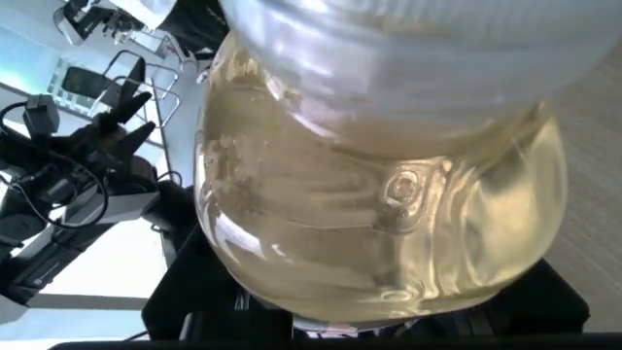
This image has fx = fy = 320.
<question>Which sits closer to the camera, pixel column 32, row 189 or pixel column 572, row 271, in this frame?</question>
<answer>pixel column 572, row 271</answer>
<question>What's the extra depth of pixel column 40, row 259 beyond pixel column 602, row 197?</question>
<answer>280 millimeters</answer>
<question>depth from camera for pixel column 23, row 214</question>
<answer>495 millimeters</answer>
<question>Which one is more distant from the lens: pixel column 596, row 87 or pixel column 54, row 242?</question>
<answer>pixel column 54, row 242</answer>
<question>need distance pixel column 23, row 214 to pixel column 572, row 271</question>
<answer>713 millimeters</answer>
